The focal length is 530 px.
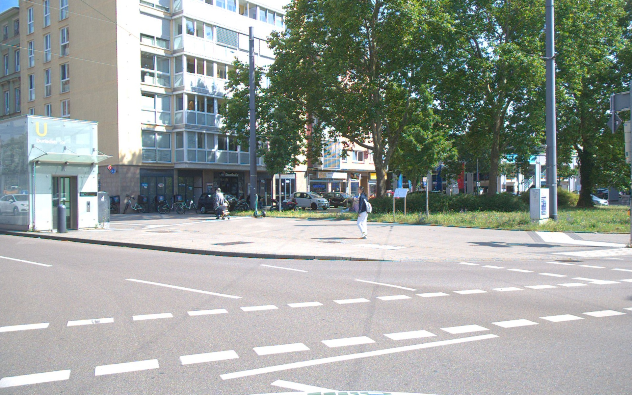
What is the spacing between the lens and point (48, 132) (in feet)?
67.7

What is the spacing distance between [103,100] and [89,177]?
18.2m

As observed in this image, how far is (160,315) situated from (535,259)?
9.15m

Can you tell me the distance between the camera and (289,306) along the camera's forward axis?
6964mm

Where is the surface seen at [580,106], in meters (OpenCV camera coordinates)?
(16.45, -5.33, 33.70)

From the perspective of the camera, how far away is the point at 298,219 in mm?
24848

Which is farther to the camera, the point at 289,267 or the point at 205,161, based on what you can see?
the point at 205,161

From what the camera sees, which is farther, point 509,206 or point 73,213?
point 509,206

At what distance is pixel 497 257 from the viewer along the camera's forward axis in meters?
12.8

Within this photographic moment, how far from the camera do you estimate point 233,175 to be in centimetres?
4509

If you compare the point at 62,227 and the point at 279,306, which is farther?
the point at 62,227

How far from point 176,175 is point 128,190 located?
13.4 ft

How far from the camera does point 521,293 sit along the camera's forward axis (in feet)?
25.8

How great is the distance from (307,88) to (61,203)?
67.6 ft

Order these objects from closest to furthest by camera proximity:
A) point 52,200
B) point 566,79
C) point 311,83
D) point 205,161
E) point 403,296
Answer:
point 403,296, point 52,200, point 566,79, point 311,83, point 205,161

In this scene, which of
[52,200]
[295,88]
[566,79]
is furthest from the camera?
[295,88]

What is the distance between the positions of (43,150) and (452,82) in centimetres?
2476

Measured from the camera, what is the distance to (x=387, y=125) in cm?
3920

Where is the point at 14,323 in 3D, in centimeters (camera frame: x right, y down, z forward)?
(-353, 141, 612)

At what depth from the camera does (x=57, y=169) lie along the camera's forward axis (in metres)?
21.0

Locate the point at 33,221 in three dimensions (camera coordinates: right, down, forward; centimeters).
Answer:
(-1091, 96, 2016)

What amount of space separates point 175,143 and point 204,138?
2190mm

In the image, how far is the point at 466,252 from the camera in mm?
13813
